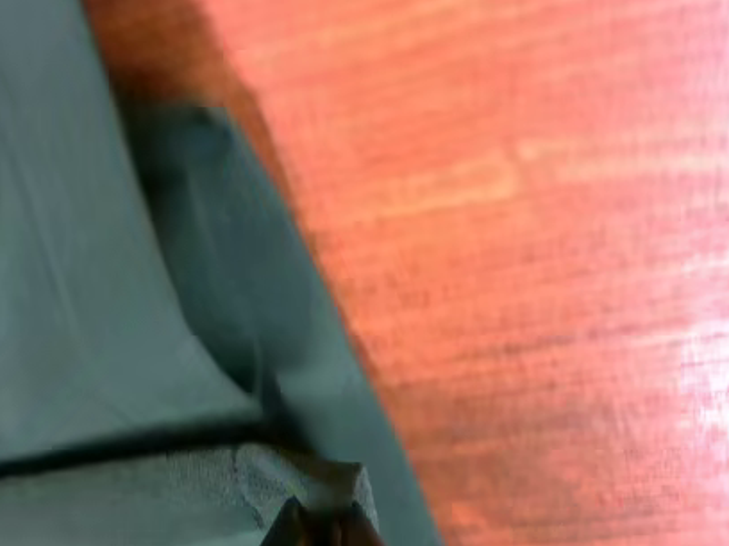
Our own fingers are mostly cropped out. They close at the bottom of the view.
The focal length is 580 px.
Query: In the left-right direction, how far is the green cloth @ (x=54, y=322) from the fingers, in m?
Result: Left by 0.050 metres.
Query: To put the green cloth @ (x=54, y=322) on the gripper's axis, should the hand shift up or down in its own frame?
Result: Up.
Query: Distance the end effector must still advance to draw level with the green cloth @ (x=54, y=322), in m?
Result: 0.023 metres.
